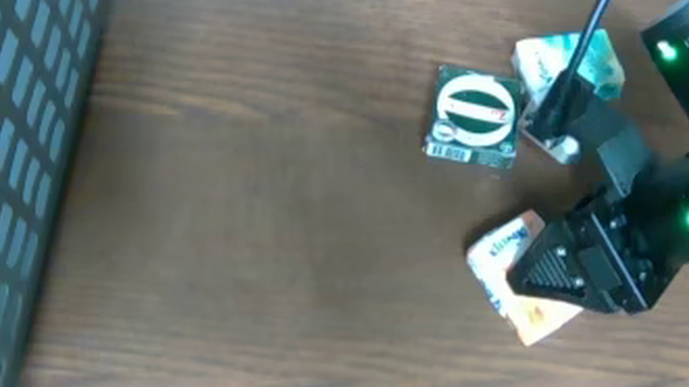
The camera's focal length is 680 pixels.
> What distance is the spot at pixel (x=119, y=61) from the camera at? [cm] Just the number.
51.2
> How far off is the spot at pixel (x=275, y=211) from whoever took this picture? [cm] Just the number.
47.0
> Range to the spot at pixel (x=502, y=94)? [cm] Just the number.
47.7
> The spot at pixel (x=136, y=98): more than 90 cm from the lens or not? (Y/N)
N
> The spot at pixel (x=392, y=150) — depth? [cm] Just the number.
48.7
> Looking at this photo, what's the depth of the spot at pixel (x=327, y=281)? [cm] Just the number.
45.2
